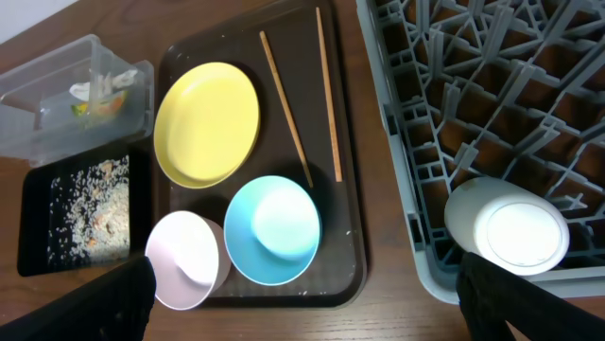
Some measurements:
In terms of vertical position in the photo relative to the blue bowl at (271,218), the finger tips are further down.
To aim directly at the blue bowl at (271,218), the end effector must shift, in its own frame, down.
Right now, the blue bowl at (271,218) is 292 millimeters from the gripper tips.
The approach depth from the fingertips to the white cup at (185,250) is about 267 millimeters.
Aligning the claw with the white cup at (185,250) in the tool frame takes 160 millimeters to the left and 208 millimeters down.
